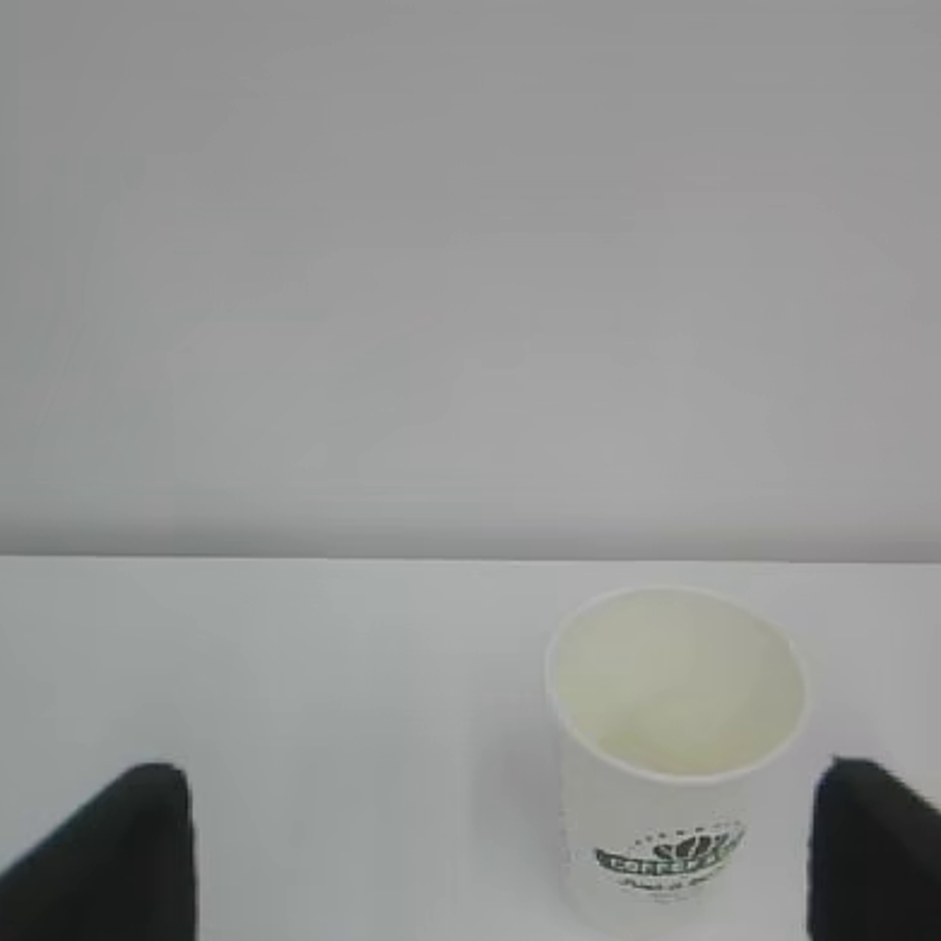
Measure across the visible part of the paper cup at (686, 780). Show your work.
Actual size ≈ 12.0 cm
Edge pixels: (667, 588), (699, 912)
Size in pixels = √((699 − 667)² + (912 − 588)²) = 326 px
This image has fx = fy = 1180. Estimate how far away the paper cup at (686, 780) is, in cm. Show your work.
Distance = focal length × actual size / size in pixels = 1180 × 12.0 / 326 = 43.4 cm
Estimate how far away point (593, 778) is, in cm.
38.0
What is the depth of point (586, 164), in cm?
50.4
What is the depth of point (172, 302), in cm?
54.8
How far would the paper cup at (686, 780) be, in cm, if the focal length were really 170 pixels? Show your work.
Distance = focal length × actual size / size in pixels = 170 × 12.0 / 326 = 6.3 cm
